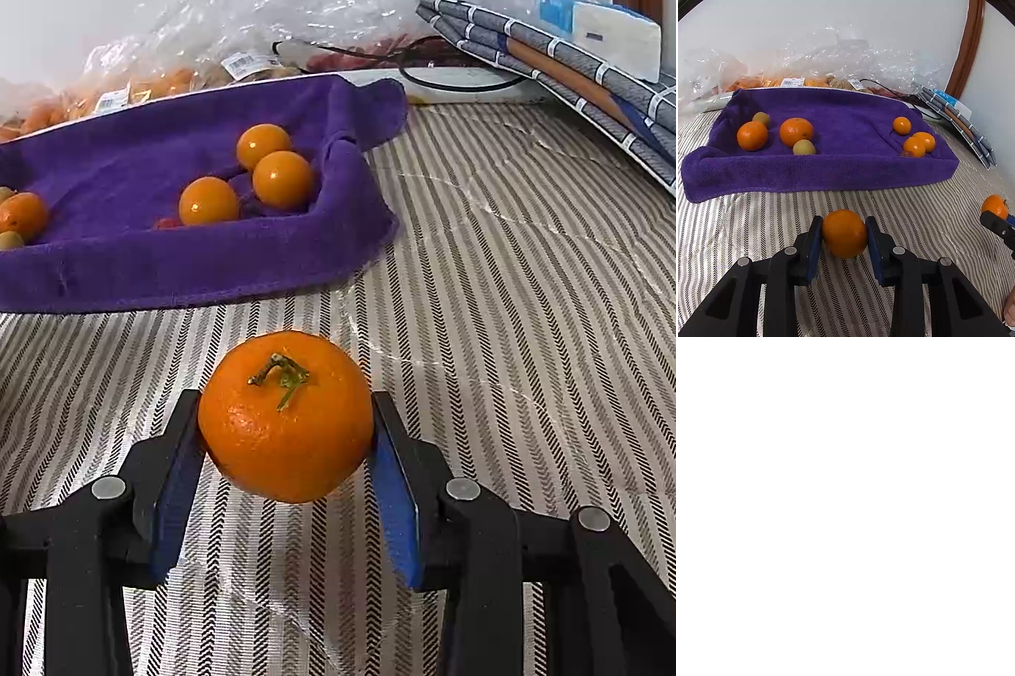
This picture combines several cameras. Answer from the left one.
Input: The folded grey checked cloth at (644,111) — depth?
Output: ~19.1 centimetres
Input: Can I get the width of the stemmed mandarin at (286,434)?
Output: ~4.1 centimetres
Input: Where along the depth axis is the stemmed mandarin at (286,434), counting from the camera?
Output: ~9.4 centimetres
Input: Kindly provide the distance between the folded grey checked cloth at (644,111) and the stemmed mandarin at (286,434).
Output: ~27.1 centimetres
